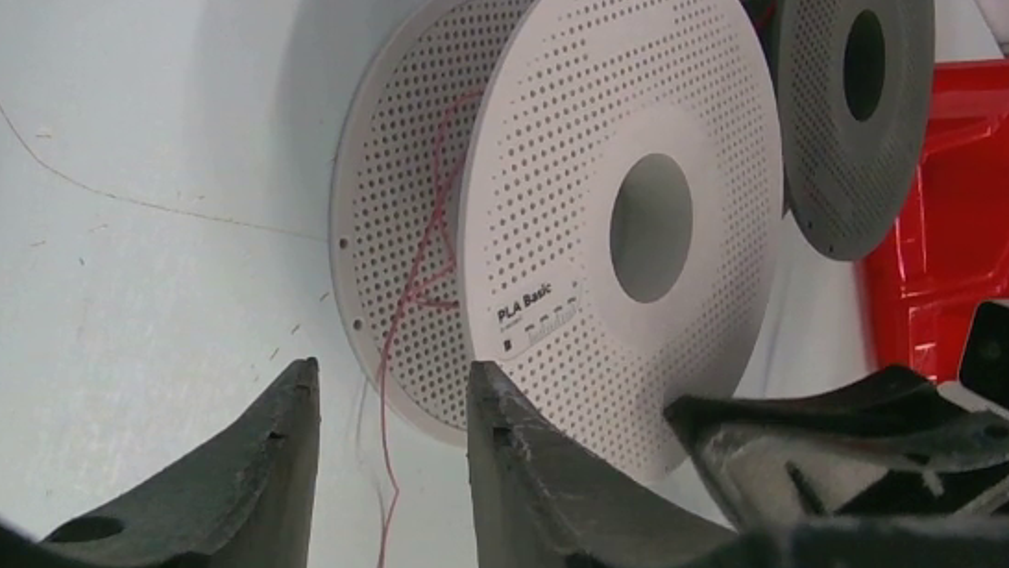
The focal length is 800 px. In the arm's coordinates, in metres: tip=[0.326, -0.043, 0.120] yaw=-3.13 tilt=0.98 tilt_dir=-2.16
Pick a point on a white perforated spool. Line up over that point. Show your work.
White perforated spool: pixel (629, 80)
Going straight down, the gripper lands at: (152, 307)
Error right in the picture ≈ 0.142 m
Error up in the picture ≈ 0.070 m
Picture right, in the arm's axes = (cos(yaw), sin(yaw)) = (cos(-3.13), sin(-3.13)) = (-1.000, -0.012)
Picture up, in the arm's axes = (-sin(yaw), cos(yaw)) = (0.012, -1.000)
Move = error right · picture right + error up · picture up = 0.142 · (-1.000, -0.012) + 0.070 · (0.012, -1.000) = (-0.141, -0.072) m
Goal = tip + move = (0.326, -0.043) + (-0.141, -0.072) = (0.185, -0.115) m
Distance to move = √((-0.141)² + (-0.072)²) = 0.158 m
Already lined up (within 0.02 m)? 0.158 ≥ 0.02, so no
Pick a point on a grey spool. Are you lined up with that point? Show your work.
Grey spool: pixel (856, 4)
Going straight down, the gripper lands at: (152, 307)
Error right in the picture ≈ 0.332 m
Error up in the picture ≈ 0.122 m
Picture right, in the arm's axes = (cos(yaw), sin(yaw)) = (cos(-3.13), sin(-3.13)) = (-1.000, -0.012)
Picture up, in the arm's axes = (-sin(yaw), cos(yaw)) = (0.012, -1.000)
Move = error right · picture right + error up · picture up = 0.332 · (-1.000, -0.012) + 0.122 · (0.012, -1.000) = (-0.331, -0.126) m
Goal = tip + move = (0.326, -0.043) + (-0.331, -0.126) = (-0.005, -0.169) m
Distance to move = √((-0.331)² + (-0.126)²) = 0.354 m
Lined up (within 0.02 m)? 0.354 ≥ 0.02, so no
